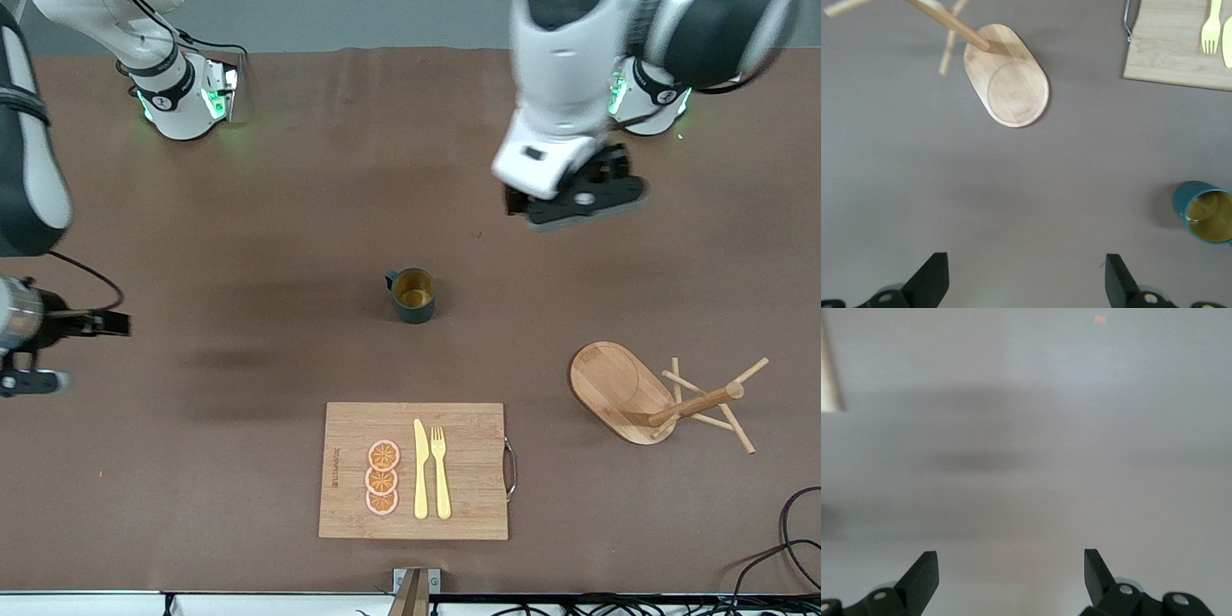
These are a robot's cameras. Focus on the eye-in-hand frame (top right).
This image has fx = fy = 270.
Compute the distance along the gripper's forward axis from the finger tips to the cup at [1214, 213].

0.292m

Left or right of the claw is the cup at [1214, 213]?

right

